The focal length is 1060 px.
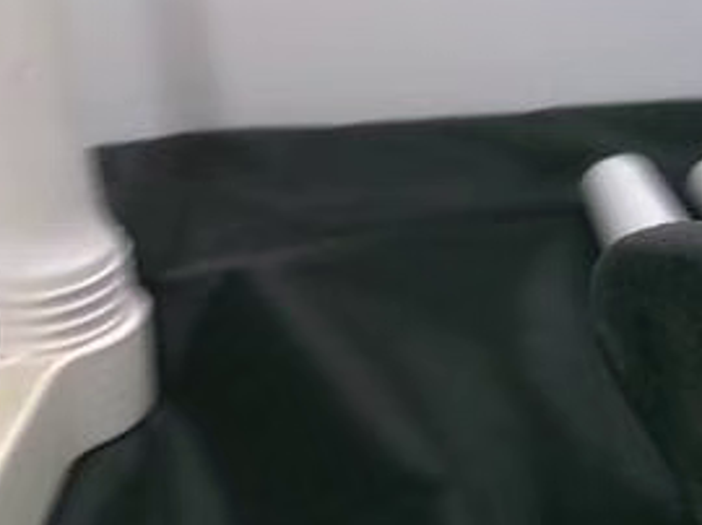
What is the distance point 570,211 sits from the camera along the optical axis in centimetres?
49.8

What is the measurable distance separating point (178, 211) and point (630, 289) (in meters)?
0.427

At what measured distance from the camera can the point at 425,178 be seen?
1.720ft

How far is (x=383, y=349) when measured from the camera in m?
0.387

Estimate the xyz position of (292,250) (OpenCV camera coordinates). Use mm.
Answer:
(-27, -6, 471)

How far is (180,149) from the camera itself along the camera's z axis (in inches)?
21.81

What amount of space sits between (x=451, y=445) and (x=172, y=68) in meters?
0.273

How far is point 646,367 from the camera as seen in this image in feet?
0.326

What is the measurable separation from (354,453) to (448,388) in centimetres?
4.9

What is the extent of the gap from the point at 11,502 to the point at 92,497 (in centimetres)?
3.9

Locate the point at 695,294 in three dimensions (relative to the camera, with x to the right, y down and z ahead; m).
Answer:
(0.028, 0.002, 0.092)

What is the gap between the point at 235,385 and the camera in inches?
14.28

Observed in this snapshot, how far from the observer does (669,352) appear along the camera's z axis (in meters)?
0.095

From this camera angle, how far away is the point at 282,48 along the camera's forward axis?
0.519 meters

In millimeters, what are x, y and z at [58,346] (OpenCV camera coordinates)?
(-90, 26, 317)

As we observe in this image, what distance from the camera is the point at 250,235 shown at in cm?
48.2

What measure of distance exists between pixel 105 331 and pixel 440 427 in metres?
0.109

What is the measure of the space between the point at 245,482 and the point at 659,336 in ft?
0.760
